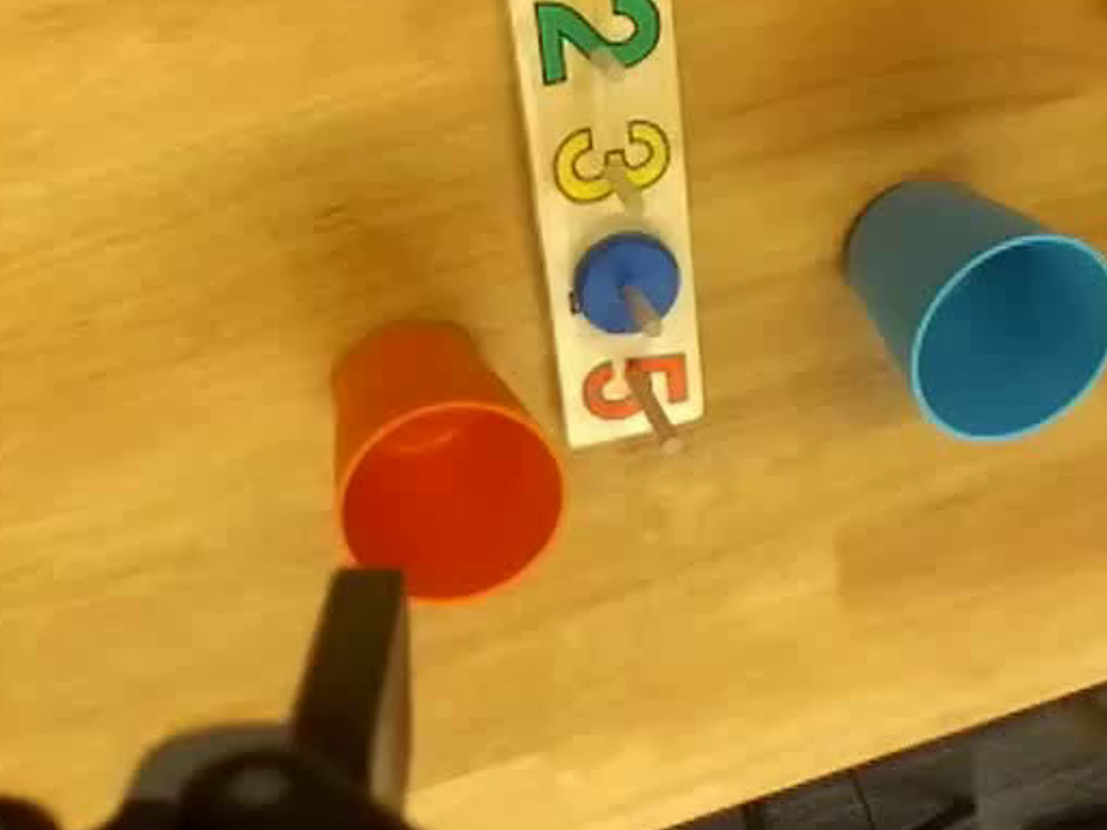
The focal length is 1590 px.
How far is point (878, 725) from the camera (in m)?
0.727
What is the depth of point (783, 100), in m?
0.560
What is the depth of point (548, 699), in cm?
67.2
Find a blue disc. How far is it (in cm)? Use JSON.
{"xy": [628, 260], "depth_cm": 55.8}
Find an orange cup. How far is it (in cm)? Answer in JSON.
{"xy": [444, 459], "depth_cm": 59.9}
